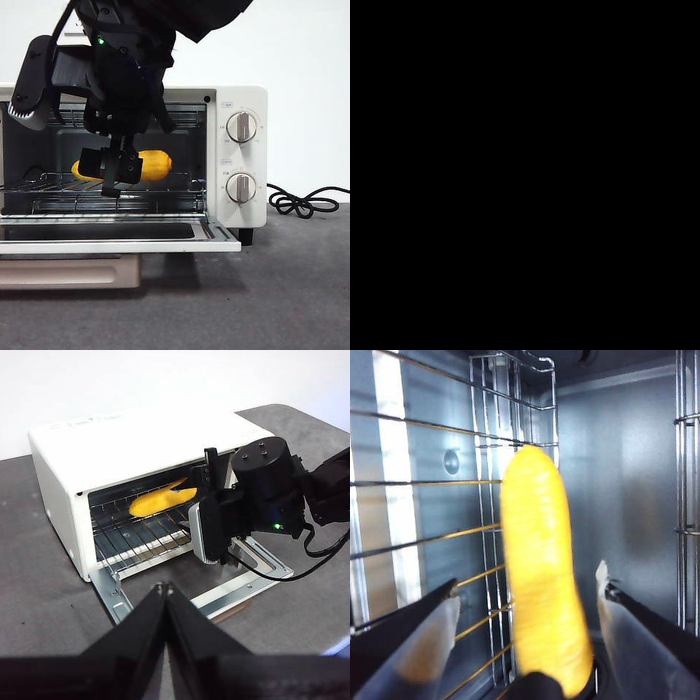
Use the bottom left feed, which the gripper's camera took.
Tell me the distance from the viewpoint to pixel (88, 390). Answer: Roughly 83.5 cm.
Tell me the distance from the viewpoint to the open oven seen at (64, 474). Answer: Roughly 43.1 cm.
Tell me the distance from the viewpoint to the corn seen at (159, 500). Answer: Roughly 51.6 cm.
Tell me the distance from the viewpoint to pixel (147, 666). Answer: Roughly 8.4 cm.
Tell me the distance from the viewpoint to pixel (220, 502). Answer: Roughly 38.9 cm.
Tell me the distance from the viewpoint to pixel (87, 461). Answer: Roughly 45.4 cm.
